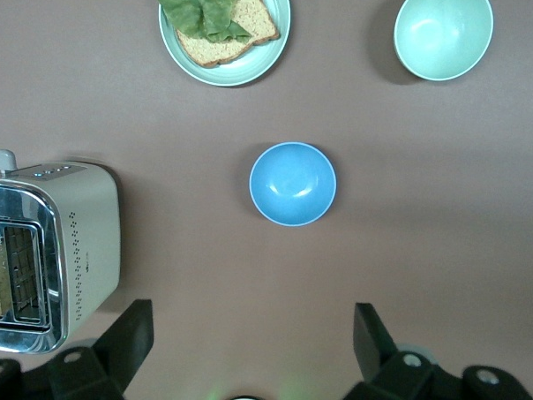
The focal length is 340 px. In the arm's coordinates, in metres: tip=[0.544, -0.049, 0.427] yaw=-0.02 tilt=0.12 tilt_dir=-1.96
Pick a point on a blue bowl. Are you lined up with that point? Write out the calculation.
Blue bowl: at (293, 184)
Where the gripper would land: (279, 179)
Offset right in the image ≈ 0.023 m
Offset up in the image ≈ -0.010 m
Image right, in the arm's axes = (cos(yaw), sin(yaw)) = (cos(-0.02), sin(-0.02)) = (1.000, -0.020)
Image up, in the arm's axes = (-sin(yaw), cos(yaw)) = (0.020, 1.000)
Move = offset right * image right + offset up * image up = 0.023 * (1.000, -0.020) + (-0.010) * (0.020, 1.000) = (0.023, -0.010) m
Target = tip + move = (0.544, -0.049) + (0.023, -0.010) = (0.567, -0.059) m
Length of the move = sqrt(0.023^2 + (-0.010)^2) = 0.025 m
Lined up (within 0.02 m)? 0.025 >= 0.02, so no
